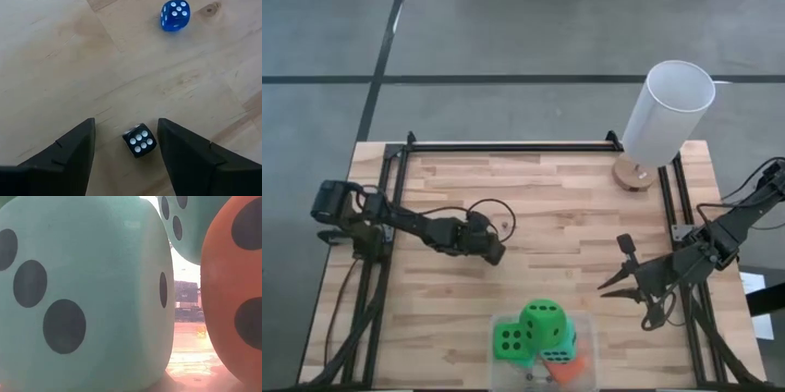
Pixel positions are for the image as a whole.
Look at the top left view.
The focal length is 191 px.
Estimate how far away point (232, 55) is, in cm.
12.0
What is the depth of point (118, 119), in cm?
11.2
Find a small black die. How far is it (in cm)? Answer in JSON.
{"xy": [140, 140], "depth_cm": 9.8}
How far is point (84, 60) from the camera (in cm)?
11.6
